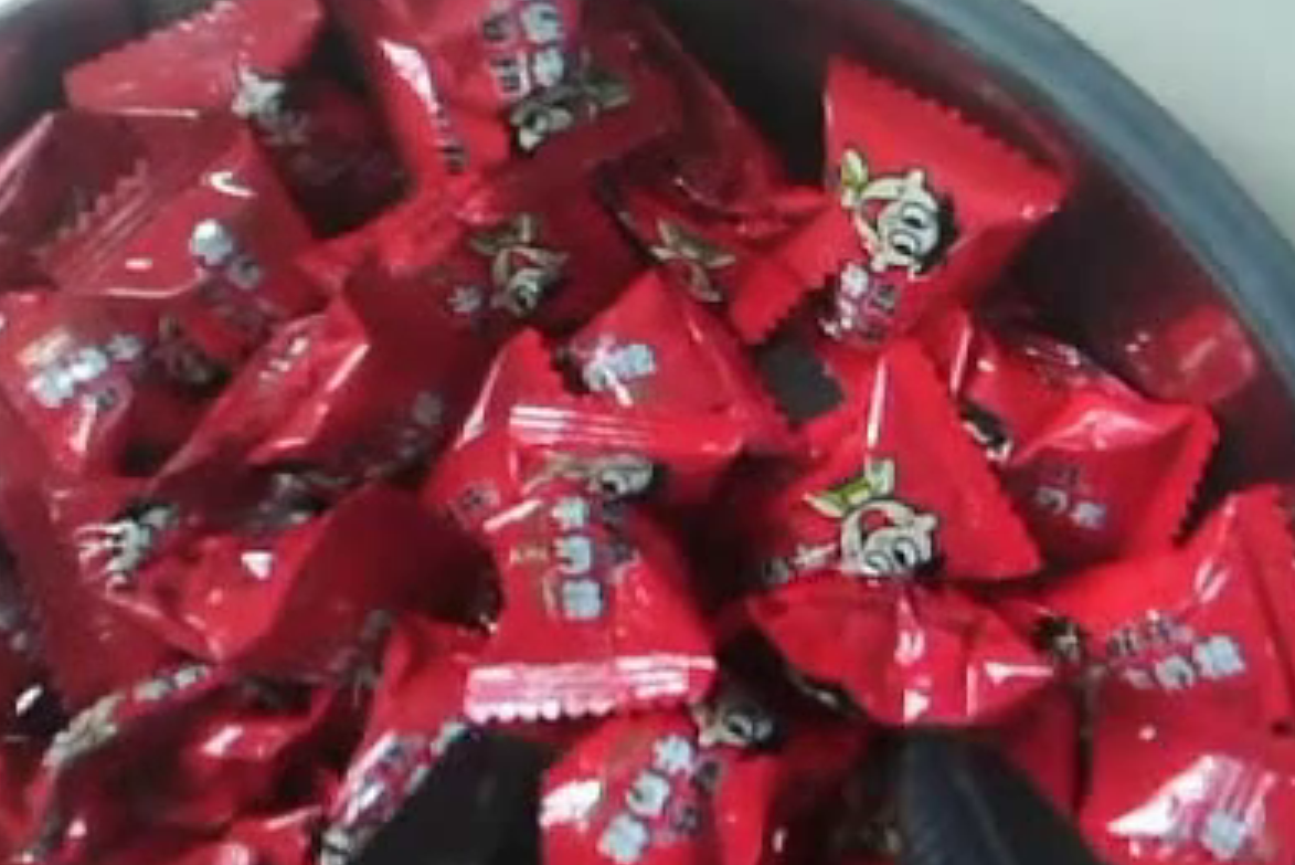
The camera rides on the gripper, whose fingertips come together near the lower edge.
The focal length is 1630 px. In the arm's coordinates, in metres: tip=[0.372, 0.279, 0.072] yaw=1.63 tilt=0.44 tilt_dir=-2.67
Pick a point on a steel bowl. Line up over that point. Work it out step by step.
Steel bowl: pixel (1157, 270)
Spot straight below the gripper: (815, 719)
Error right in the image ≈ 0.037 m
Error up in the image ≈ 0.051 m
Image right, in the arm's axes = (cos(yaw), sin(yaw)) = (cos(1.63), sin(1.63)) = (-0.059, 0.998)
Image up, in the arm's axes = (-sin(yaw), cos(yaw)) = (-0.998, -0.059)
Move = error right × image right + error up × image up = 0.037 × (-0.059, 0.998) + 0.051 × (-0.998, -0.059) = (-0.053, 0.034) m
New position = tip + move = (0.372, 0.279) + (-0.053, 0.034) = (0.319, 0.313) m
Length of the move = √((-0.053)² + 0.034²) = 0.063 m
Lined up before moving (within 0.02 m)? 0.063 ≥ 0.02, so no
